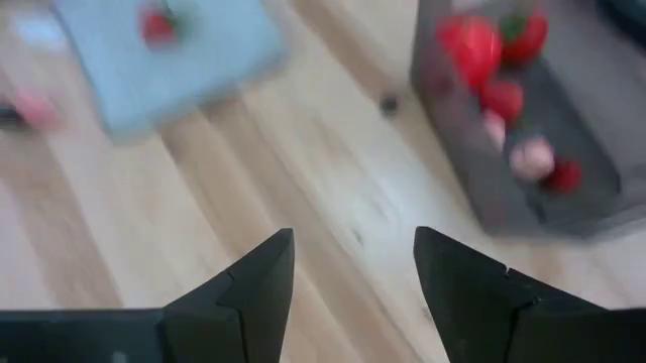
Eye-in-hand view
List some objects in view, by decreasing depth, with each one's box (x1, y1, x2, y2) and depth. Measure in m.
light blue cloth: [53, 0, 284, 136]; 0.308 m
red strawberry: [141, 6, 178, 45]; 0.305 m
small black object: [380, 95, 399, 117]; 0.294 m
red strawberry: [500, 13, 548, 66]; 0.272 m
red strawberry: [480, 81, 524, 128]; 0.254 m
pink garlic bulb: [483, 109, 506, 151]; 0.253 m
red strawberry: [542, 160, 582, 194]; 0.252 m
pink garlic bulb: [510, 136, 555, 182]; 0.249 m
red strawberry: [436, 16, 502, 90]; 0.243 m

